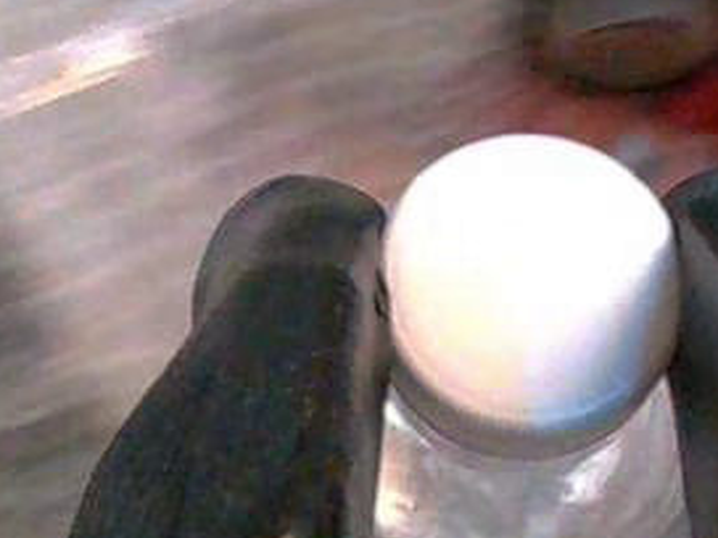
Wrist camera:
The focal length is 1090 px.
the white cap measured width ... 2.4 centimetres
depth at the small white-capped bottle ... 9.2 centimetres
